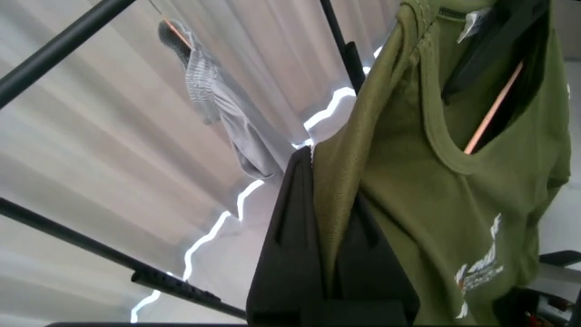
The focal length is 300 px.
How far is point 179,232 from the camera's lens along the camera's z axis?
4.941ft

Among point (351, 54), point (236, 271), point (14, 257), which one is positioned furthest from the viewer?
point (236, 271)

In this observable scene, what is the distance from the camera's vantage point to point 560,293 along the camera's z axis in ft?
2.242

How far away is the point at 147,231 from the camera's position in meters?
1.387

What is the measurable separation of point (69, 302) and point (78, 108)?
847mm

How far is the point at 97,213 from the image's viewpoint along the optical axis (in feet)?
3.959

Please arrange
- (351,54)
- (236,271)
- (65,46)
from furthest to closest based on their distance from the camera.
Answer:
(236,271) → (351,54) → (65,46)

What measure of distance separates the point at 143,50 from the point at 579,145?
1.630m

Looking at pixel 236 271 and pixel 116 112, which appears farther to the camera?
pixel 236 271

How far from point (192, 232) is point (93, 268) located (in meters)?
0.451

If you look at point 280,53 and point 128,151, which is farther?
point 280,53

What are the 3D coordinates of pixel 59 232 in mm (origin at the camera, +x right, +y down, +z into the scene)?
(-389, 114, 499)

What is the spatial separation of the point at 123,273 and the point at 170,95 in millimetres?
862

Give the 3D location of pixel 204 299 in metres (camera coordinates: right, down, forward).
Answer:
(-0.216, 0.347, 0.762)

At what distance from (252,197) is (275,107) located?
0.505 metres

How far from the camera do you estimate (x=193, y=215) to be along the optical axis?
1527 mm

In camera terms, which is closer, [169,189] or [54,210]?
[54,210]

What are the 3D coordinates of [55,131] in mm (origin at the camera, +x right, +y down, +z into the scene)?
(-809, -118, 1019)

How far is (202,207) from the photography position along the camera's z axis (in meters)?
1.541

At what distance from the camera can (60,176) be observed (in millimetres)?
1081

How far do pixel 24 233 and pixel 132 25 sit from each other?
0.841m

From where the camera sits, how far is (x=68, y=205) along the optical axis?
1124mm

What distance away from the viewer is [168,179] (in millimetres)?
1360
